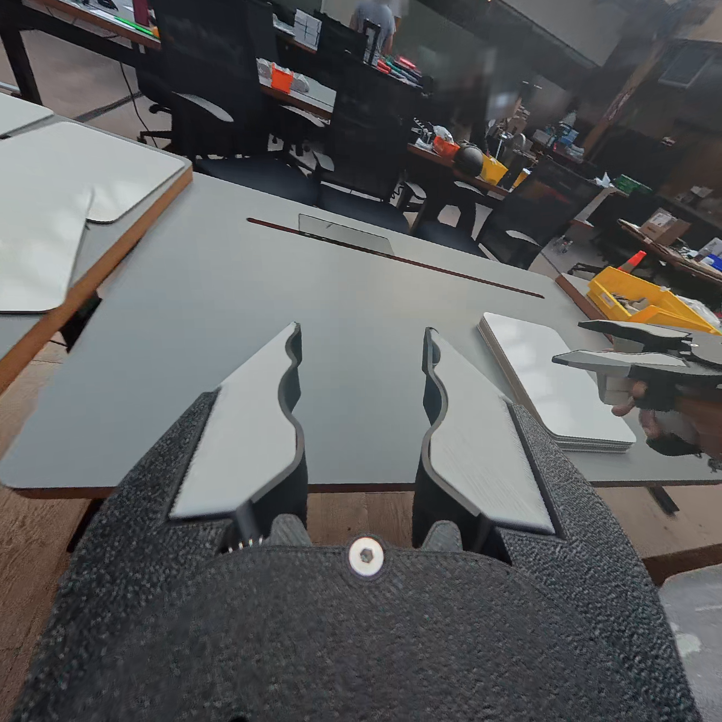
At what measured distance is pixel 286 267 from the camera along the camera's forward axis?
0.612 meters

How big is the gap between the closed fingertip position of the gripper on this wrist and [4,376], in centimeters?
38.7

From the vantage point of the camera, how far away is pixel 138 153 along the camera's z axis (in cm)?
63.6

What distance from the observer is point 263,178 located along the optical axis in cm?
140.1

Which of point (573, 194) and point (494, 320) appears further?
point (573, 194)

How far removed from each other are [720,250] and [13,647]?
5555 millimetres

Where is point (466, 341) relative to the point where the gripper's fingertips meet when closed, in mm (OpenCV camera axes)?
(228, -28, 506)

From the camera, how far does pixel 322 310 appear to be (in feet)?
1.836

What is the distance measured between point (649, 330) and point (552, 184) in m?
1.800

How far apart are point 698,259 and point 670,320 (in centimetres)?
321.2

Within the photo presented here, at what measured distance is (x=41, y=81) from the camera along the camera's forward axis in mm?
2373

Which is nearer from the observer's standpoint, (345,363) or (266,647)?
(266,647)

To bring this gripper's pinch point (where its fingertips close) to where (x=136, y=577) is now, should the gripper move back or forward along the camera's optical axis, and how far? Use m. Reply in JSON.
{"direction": "back", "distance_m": 0.100}

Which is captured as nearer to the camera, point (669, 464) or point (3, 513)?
point (669, 464)

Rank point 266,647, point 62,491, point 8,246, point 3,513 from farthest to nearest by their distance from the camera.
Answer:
point 3,513, point 8,246, point 62,491, point 266,647

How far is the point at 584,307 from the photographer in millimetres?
1013

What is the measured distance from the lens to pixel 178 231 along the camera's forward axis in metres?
0.570

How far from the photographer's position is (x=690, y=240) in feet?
12.679

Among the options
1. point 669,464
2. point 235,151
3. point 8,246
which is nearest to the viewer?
point 8,246

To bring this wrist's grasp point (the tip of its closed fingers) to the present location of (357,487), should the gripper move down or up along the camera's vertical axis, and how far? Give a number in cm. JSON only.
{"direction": "down", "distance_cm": 17.0}

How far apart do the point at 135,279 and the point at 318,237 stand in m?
0.410

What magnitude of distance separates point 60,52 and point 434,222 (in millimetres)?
4061

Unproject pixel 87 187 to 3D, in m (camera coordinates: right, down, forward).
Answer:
(-0.455, -0.290, 0.504)

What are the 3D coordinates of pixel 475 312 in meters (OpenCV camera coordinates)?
(0.285, -0.121, 0.756)

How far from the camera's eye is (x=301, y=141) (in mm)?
1582

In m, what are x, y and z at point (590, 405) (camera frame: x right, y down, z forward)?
(0.453, 0.088, 0.598)

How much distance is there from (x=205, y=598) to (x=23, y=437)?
385 mm
